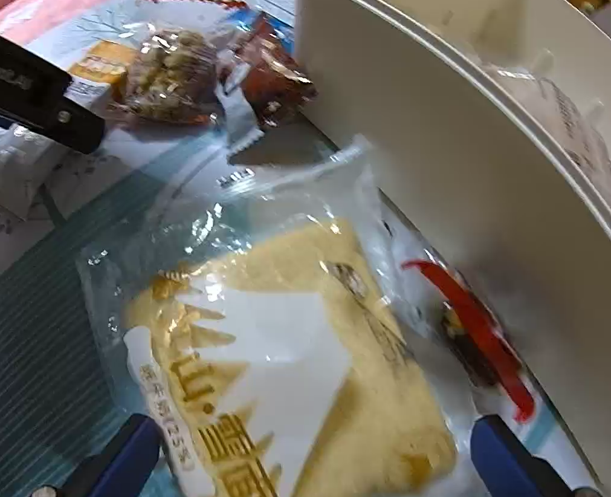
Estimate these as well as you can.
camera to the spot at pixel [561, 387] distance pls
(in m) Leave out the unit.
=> 0.13
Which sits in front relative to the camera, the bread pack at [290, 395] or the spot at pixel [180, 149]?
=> bread pack at [290, 395]
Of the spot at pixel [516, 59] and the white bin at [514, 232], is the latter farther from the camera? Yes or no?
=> no
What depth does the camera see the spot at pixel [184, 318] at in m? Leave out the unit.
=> 0.11
